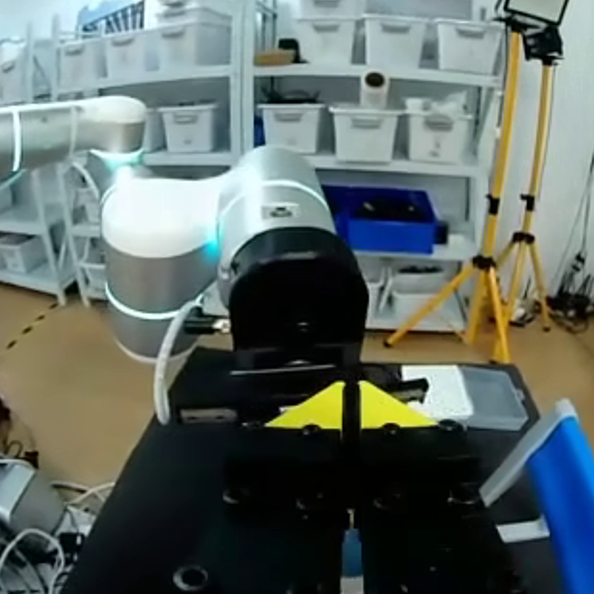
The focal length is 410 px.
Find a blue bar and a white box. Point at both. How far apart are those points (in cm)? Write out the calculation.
Blue bar: at (569, 500), depth ≈ 24.9 cm
White box: at (293, 125), depth ≈ 177.0 cm
Offset across the image ≈ 86.1 cm
Depth offset = 177.0 - 24.9 = 152.1 cm
Straight-line distance = sqrt(offset across the image^2 + depth offset^2) = sqrt(86.1^2 + 152.1^2) = 174.8 cm
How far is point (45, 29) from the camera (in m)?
2.029
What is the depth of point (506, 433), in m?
0.605
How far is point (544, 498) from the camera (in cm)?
28.0
